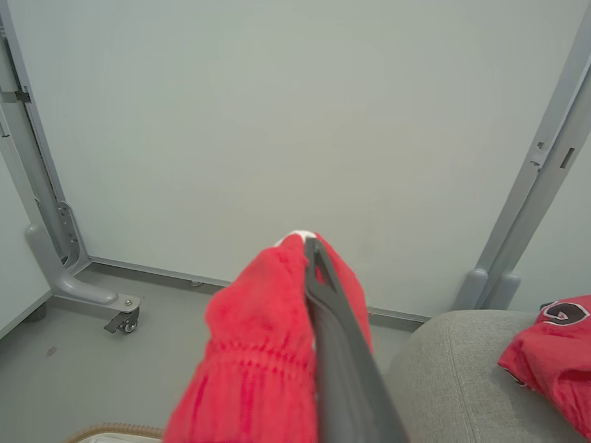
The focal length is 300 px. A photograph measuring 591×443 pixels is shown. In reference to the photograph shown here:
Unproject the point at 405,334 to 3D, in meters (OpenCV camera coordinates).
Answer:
(0.270, 0.279, 0.743)

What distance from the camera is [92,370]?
1.982ft

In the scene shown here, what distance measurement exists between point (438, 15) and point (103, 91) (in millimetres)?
591

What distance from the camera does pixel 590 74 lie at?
42.8cm

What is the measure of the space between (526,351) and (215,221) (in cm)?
57.3

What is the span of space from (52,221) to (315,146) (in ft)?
2.13

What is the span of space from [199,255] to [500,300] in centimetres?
67.2

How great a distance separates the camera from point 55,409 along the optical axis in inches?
21.01

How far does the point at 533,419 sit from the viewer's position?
249 millimetres

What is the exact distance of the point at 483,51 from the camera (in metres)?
0.44

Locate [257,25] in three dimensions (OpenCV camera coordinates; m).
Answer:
(-0.059, -0.308, 0.466)

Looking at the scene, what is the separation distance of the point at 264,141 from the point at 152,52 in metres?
0.24

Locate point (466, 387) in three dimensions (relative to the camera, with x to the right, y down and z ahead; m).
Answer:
(0.168, 0.162, 0.292)

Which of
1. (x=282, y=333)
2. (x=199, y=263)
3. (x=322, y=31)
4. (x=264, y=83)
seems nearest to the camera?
(x=282, y=333)

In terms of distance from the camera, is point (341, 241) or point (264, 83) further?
point (341, 241)

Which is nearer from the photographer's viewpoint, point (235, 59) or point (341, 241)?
point (235, 59)

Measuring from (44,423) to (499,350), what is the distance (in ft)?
2.40

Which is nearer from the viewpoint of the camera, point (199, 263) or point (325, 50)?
point (325, 50)

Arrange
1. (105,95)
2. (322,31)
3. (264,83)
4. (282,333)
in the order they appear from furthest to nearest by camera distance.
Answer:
(105,95) → (264,83) → (322,31) → (282,333)

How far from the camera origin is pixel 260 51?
48.5 cm

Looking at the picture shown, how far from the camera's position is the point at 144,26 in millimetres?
491

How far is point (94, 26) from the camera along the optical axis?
0.50m

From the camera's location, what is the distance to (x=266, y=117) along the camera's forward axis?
0.54 meters
